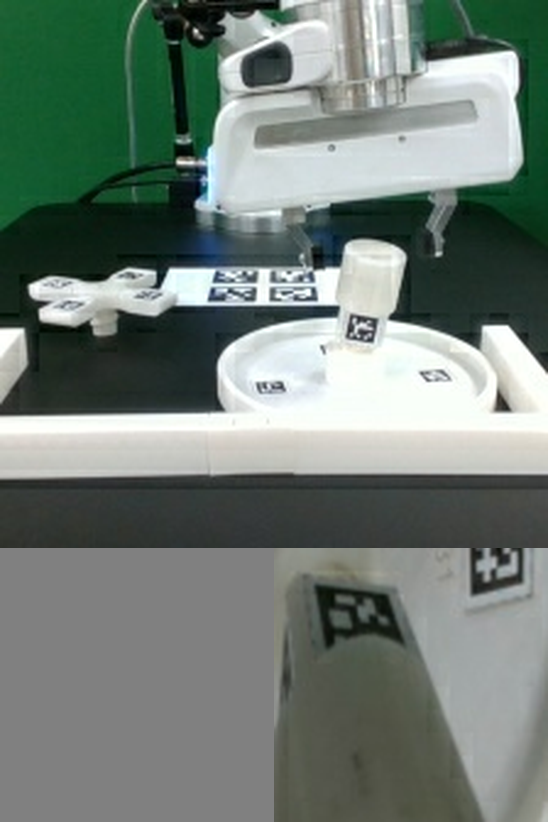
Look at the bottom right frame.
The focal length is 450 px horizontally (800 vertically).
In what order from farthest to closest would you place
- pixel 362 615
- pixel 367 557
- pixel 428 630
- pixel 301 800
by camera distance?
pixel 428 630
pixel 367 557
pixel 362 615
pixel 301 800

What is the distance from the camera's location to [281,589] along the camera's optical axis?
131 millimetres

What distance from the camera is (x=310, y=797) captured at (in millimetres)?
79

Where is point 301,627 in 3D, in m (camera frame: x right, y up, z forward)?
(-0.026, 0.008, 0.105)

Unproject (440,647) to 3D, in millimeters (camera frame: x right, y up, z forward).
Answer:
(11, 8, 175)

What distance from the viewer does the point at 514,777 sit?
19.3 cm

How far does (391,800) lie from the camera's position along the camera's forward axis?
0.07 metres

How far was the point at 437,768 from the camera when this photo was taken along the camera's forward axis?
0.08 metres

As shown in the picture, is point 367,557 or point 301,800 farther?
point 367,557

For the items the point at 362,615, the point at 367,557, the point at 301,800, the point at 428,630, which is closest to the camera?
the point at 301,800

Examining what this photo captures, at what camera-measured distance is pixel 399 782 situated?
0.08m

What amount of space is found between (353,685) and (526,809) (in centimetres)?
12.0

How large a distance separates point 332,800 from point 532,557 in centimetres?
12.0

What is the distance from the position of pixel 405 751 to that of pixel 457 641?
0.10 m

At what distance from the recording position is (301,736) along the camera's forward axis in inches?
3.47

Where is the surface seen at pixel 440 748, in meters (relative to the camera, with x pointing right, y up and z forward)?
(0.005, -0.007, 0.086)

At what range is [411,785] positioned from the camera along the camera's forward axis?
0.253ft

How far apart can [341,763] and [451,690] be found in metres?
0.10

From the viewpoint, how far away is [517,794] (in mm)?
193

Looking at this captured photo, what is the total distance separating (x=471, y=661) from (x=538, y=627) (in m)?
0.03

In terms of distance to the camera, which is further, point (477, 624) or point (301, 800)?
point (477, 624)

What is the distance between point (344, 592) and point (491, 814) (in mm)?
103
